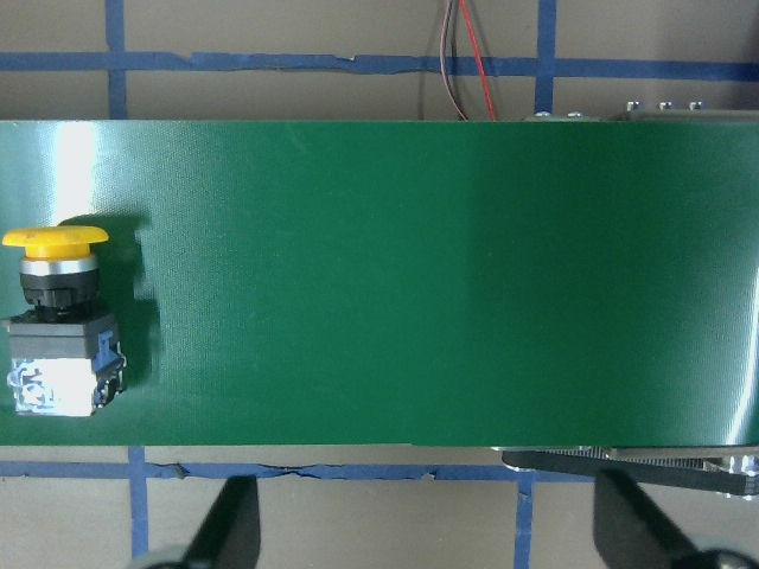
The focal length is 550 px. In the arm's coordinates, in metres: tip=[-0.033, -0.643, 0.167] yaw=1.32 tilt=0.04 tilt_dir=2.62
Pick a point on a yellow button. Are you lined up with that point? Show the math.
Yellow button: pixel (58, 320)
Spot straight below the gripper: (405, 393)
Gap right in the picture ~ -0.146 m
Gap up in the picture ~ 0.040 m
Picture right, in the arm's axes = (cos(yaw), sin(yaw)) = (cos(1.32), sin(1.32)) = (0.248, 0.969)
Picture up, in the arm's axes = (-sin(yaw), cos(yaw)) = (-0.969, 0.248)
Move = gap right * picture right + gap up * picture up = -0.146 * (0.248, 0.969) + 0.040 * (-0.969, 0.248) = (-0.075, -0.132) m
Goal = tip + move = (-0.033, -0.643) + (-0.075, -0.132) = (-0.108, -0.775) m
Length of the move = sqrt((-0.075)**2 + (-0.132)**2) = 0.152 m
Lined up (within 0.02 m)? 0.152 >= 0.02, so no
